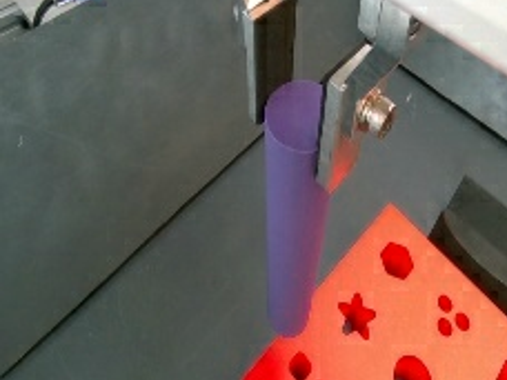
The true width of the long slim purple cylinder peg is 31 millimetres.
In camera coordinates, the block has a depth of 323 millimetres.
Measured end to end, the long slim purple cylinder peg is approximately 158 millimetres.
